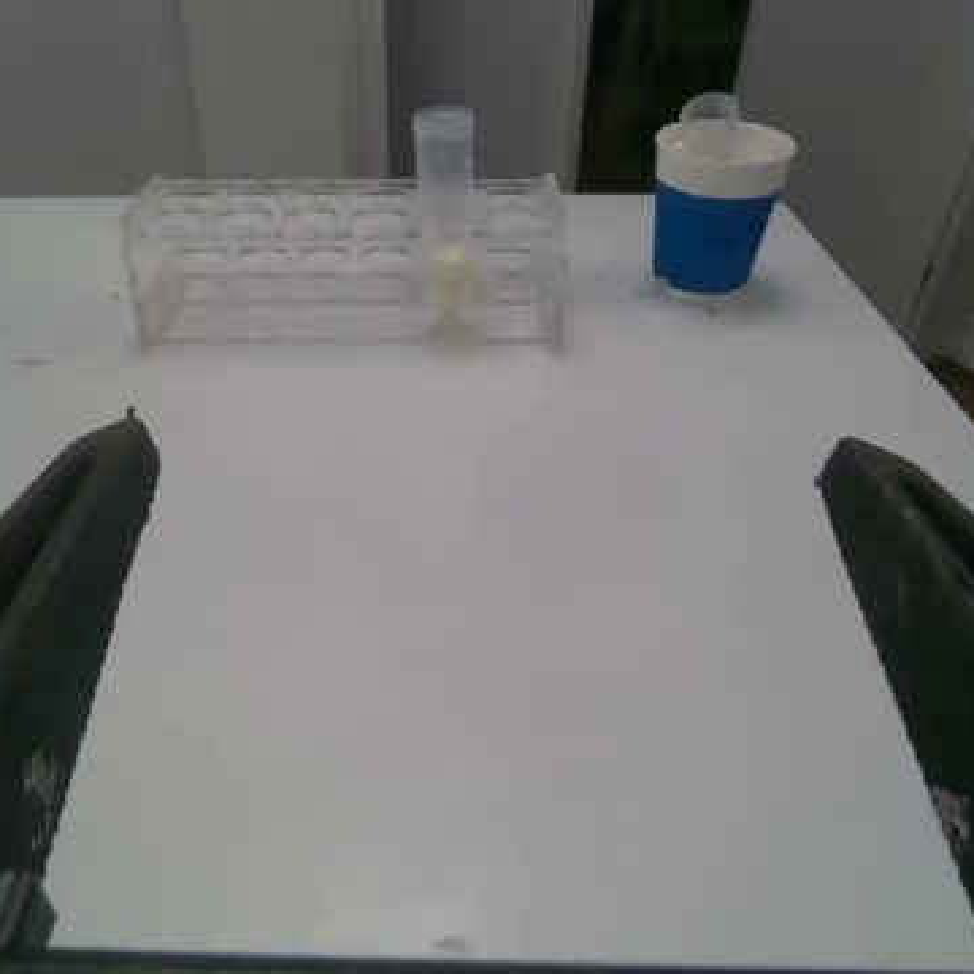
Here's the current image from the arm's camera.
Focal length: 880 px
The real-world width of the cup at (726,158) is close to 2.7 in.
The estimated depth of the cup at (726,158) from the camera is 19.8 in.
